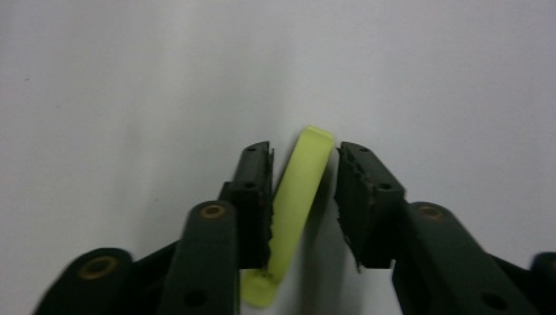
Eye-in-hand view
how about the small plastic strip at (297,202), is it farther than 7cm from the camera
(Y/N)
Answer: Y.
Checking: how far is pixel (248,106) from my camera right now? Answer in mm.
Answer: 117mm.
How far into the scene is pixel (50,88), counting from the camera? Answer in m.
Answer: 0.124m.
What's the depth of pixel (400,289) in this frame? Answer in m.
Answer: 0.068m.
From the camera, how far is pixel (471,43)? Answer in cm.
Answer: 11.8cm.
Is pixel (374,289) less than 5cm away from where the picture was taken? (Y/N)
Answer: N.
